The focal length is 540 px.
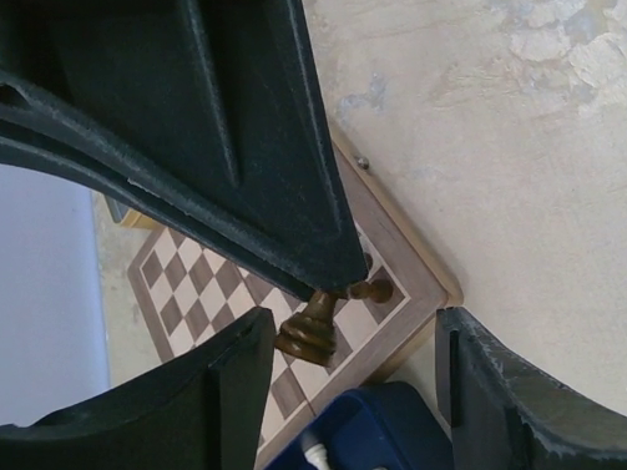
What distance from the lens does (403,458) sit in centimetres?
31.7

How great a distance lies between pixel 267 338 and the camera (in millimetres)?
133

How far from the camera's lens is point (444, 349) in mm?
133

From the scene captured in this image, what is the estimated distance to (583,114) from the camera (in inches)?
12.58

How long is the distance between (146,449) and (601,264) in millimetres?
302

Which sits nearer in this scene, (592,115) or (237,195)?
(237,195)

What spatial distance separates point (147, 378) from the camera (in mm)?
99

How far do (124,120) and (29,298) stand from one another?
0.644 m

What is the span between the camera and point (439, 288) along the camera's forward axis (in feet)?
1.149

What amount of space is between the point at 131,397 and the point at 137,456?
0.024 metres

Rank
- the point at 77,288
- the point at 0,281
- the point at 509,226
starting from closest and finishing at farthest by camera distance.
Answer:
the point at 509,226, the point at 0,281, the point at 77,288

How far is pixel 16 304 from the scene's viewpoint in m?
0.677

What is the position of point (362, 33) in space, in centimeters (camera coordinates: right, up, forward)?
(4.3, 17.4, 46.0)

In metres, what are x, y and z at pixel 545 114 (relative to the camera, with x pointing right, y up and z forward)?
(0.154, 0.080, 0.337)

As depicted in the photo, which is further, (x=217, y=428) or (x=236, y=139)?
(x=236, y=139)

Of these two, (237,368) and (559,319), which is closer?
(237,368)

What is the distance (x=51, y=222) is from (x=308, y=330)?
0.702m

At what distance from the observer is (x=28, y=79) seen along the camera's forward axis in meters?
0.114

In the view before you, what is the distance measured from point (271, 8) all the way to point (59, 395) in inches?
25.43

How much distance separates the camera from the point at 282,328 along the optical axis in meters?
0.141

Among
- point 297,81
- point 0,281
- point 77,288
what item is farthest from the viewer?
point 77,288

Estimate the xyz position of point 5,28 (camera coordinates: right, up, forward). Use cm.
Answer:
(-6.0, 4.1, 11.4)

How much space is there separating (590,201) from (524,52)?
0.382 ft
